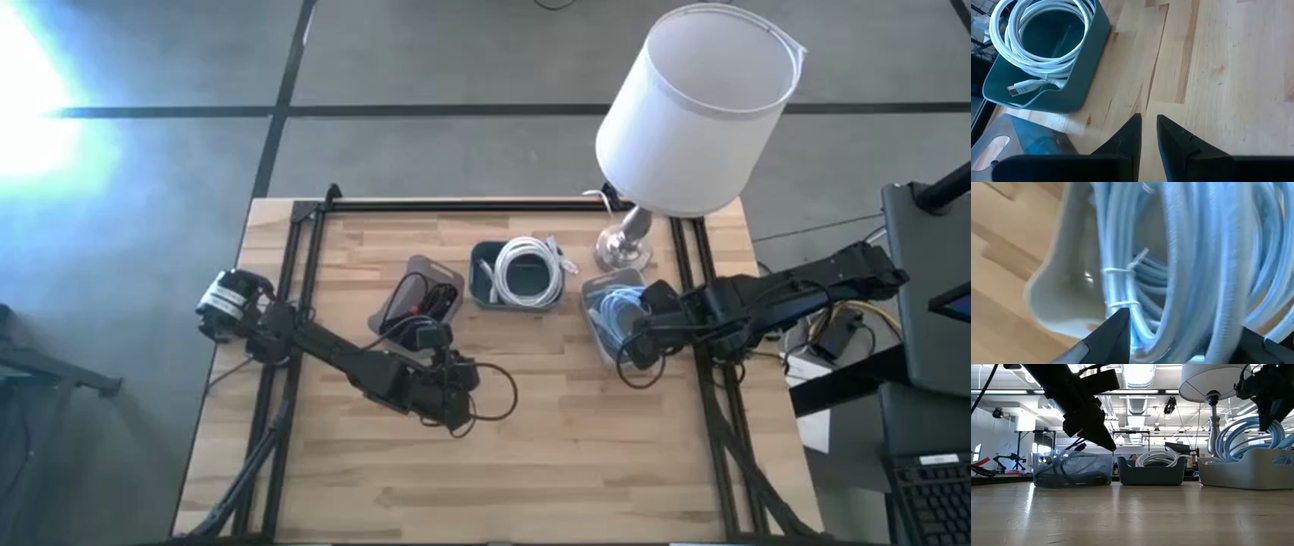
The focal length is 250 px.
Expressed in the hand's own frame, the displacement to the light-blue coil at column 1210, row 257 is 1.0 centimetres to the right, 3.5 centimetres up and 2.0 centimetres back.
